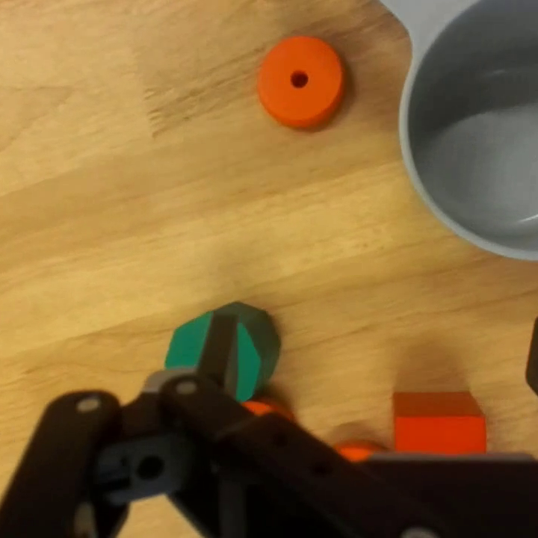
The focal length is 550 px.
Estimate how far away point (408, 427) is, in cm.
20.1
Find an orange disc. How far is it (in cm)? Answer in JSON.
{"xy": [302, 69], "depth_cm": 22.7}
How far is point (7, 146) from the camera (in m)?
0.267
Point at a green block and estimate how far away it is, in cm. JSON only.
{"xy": [259, 342], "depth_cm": 21.5}
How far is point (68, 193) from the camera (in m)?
0.261
